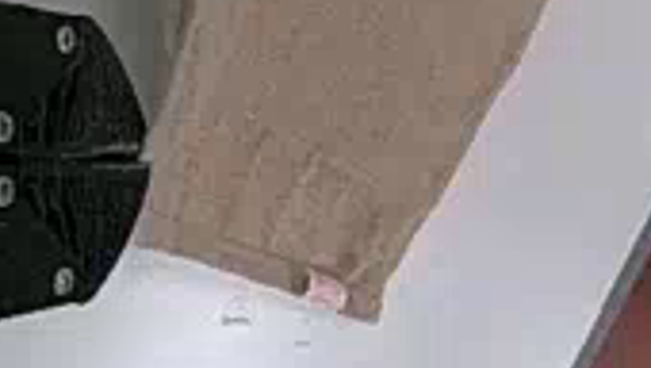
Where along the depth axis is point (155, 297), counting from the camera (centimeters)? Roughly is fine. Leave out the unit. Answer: 40
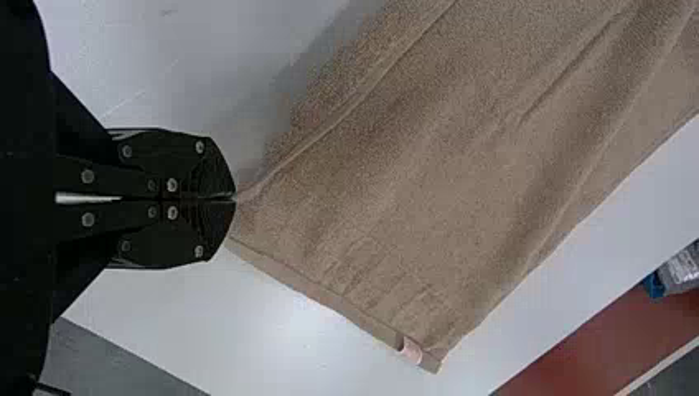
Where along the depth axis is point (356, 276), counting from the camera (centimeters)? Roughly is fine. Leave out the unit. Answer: 30
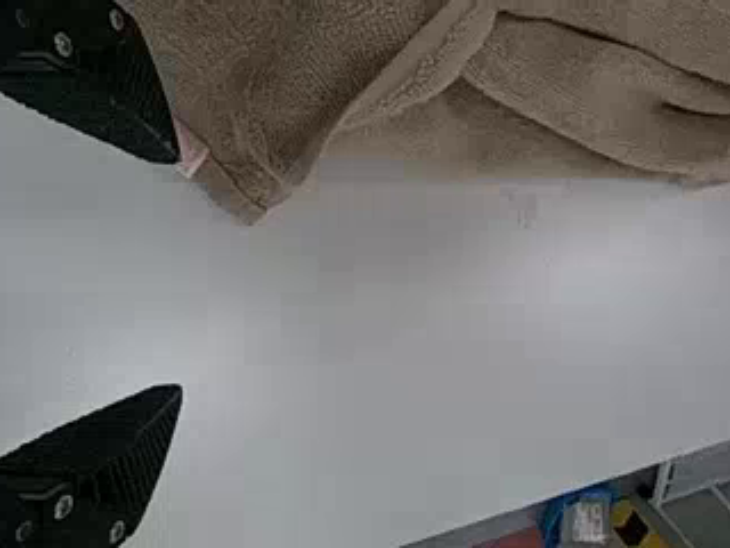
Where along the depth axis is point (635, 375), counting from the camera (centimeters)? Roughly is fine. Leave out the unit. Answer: 40
